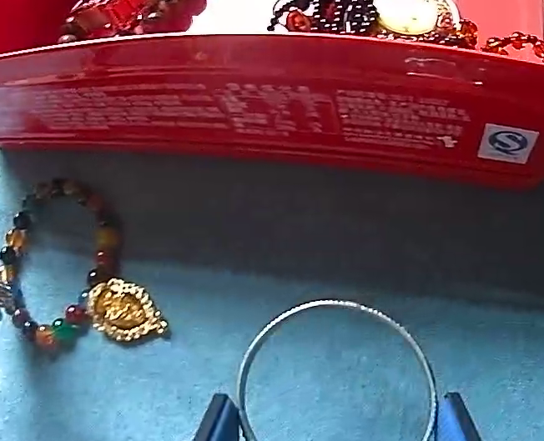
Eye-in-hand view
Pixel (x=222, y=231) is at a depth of 178 millimeters.
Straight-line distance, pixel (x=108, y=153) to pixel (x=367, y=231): 110 millimeters.
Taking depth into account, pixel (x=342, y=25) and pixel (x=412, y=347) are 121 millimeters apart.
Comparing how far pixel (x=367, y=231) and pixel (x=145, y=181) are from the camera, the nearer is pixel (x=367, y=231).
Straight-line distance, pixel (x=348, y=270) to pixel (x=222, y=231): 46 millimeters.
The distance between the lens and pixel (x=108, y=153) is 203 millimeters.
